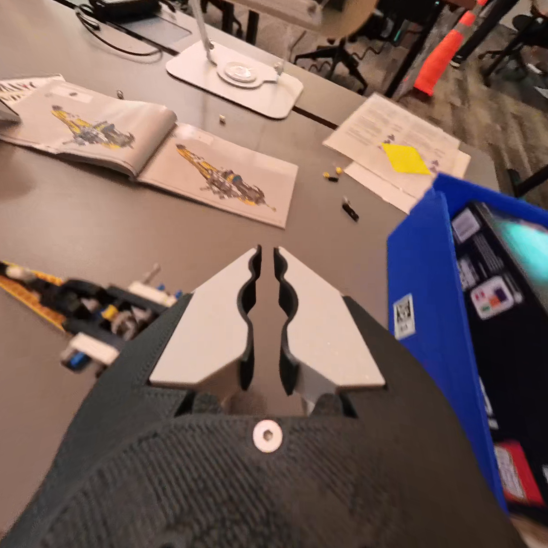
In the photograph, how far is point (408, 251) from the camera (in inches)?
10.69

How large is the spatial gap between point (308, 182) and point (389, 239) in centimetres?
14.0

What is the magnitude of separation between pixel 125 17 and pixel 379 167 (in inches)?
22.24

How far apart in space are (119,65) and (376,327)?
1.794 ft

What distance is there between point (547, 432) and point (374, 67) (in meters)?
3.259

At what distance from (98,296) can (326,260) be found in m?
0.232

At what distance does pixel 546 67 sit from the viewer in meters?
3.903

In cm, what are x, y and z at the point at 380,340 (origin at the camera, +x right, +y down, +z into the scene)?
(3.4, 2.1, 7.7)

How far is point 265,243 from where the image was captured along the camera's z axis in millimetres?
289

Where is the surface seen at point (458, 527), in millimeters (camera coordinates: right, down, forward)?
(30, 41, 40)

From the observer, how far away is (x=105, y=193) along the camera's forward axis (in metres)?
0.268

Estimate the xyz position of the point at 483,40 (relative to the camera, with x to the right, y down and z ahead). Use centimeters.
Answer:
(335.2, -372.8, 384.4)

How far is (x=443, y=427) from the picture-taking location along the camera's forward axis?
56 mm

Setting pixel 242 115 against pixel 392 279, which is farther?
pixel 242 115

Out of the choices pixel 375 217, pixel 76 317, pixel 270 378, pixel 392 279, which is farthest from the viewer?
pixel 375 217

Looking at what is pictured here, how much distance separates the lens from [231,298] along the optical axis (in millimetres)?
92

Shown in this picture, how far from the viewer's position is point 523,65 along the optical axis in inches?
129.41

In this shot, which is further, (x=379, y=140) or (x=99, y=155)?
(x=379, y=140)

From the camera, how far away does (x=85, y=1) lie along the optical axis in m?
0.442

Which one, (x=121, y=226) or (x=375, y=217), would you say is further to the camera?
(x=375, y=217)

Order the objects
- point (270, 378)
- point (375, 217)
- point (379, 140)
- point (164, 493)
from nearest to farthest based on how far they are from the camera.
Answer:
point (164, 493)
point (270, 378)
point (375, 217)
point (379, 140)

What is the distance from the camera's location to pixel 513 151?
2244 millimetres

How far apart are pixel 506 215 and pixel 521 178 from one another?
2642 mm
